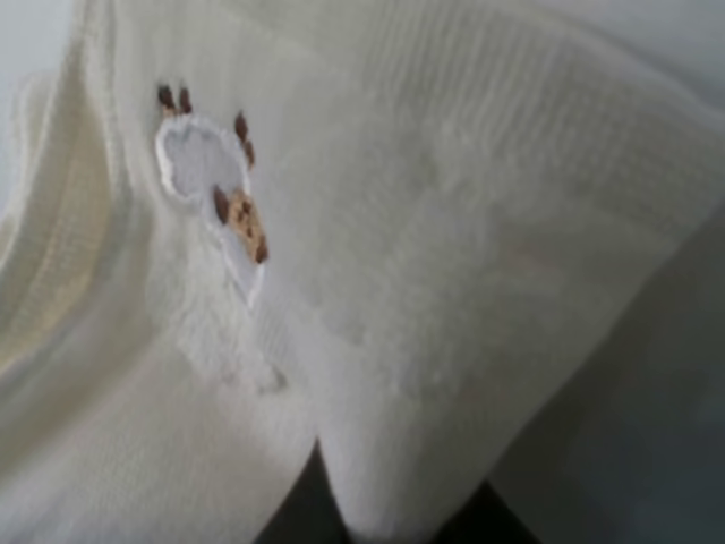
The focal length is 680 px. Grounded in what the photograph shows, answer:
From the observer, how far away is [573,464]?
106mm

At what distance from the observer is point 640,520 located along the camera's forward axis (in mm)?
88

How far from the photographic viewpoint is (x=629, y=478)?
3.81 inches

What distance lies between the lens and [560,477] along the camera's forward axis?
0.11 m

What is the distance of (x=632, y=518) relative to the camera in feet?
0.29

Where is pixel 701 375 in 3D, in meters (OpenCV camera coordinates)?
(0.045, 0.013, 0.091)

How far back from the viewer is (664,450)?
9.6 cm

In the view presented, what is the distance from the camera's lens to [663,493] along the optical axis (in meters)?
0.09

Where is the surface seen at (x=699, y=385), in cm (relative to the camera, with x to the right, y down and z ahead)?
(4.5, 1.4, 9.2)

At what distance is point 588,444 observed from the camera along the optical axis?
4.11 inches

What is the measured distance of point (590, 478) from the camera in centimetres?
10.2
